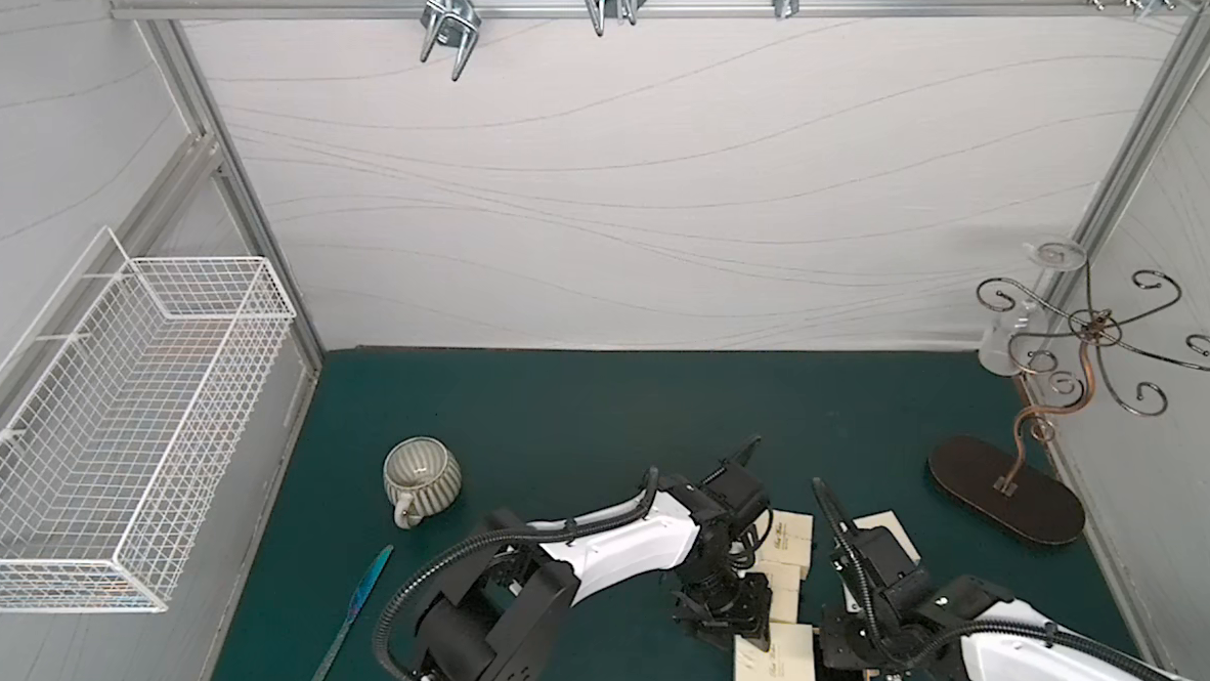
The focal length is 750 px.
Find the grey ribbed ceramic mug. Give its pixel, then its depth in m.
(422, 471), 1.074 m
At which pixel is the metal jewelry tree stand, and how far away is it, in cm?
(1069, 334), 82.4 cm
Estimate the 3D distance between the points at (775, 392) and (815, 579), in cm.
34.3
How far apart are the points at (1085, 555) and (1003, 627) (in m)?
0.527
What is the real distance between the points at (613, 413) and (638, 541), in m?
0.563
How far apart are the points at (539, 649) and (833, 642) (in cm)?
37.4
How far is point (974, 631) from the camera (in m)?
0.594
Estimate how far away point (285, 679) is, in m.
0.885
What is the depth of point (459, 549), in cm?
48.2
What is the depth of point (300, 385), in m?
1.225
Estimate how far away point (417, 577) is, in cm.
46.8
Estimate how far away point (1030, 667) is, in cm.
55.1
